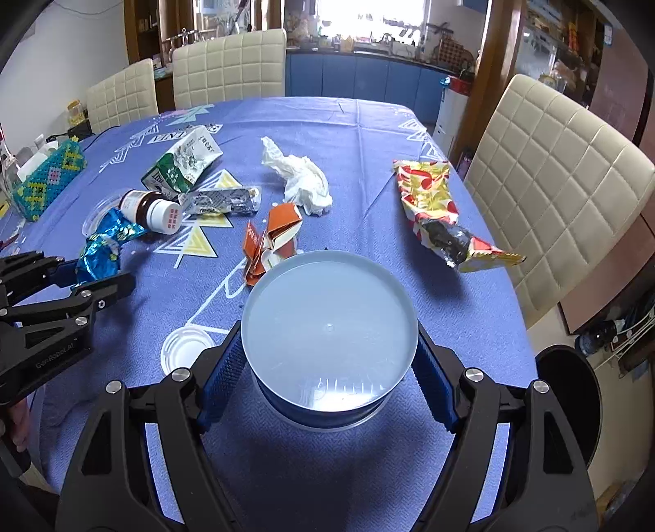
Input: Please tell me the depth of the blue-clothed bench at [369, 131] as seen from the camera. Roughly is fine. Spell it out.
Output: three hundred seventy-three millimetres
Input: Looking at this photo, what's the depth of the blue tub at [328, 327]? Roughly is fine. Spell it out.
Output: ninety-seven millimetres
